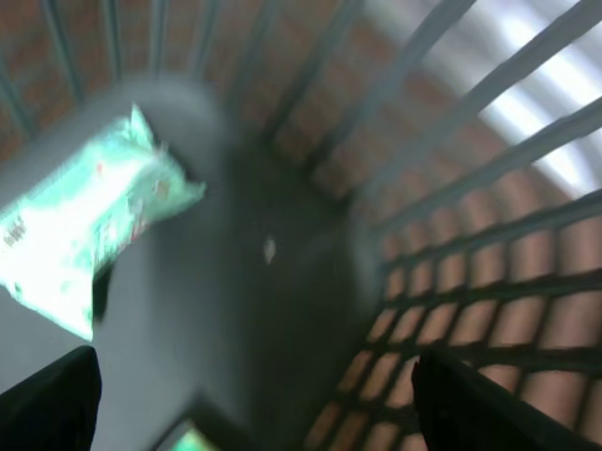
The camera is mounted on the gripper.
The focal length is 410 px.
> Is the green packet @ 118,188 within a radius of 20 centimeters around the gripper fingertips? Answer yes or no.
yes
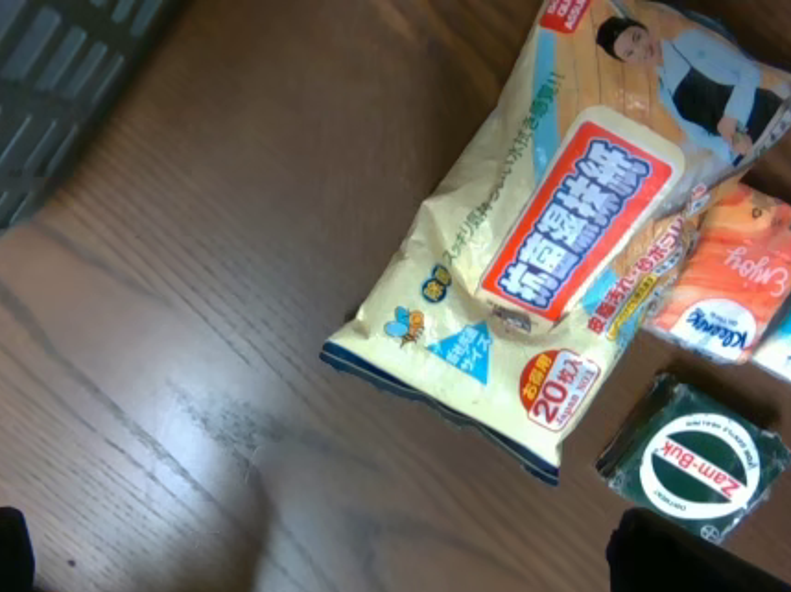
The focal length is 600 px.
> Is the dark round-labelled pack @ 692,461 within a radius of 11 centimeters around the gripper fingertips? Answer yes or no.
no
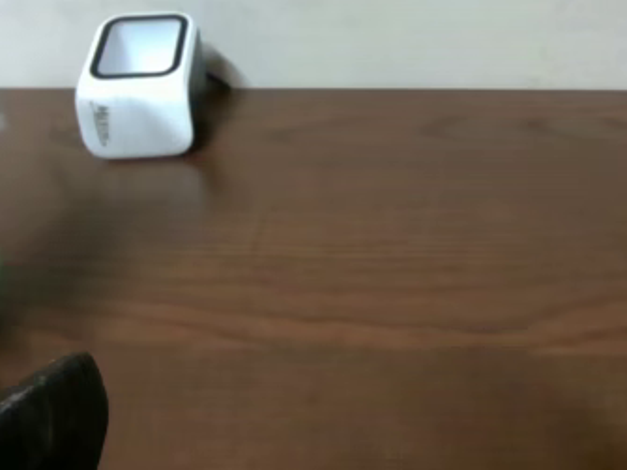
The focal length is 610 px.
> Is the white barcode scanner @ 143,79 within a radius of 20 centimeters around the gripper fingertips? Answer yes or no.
no
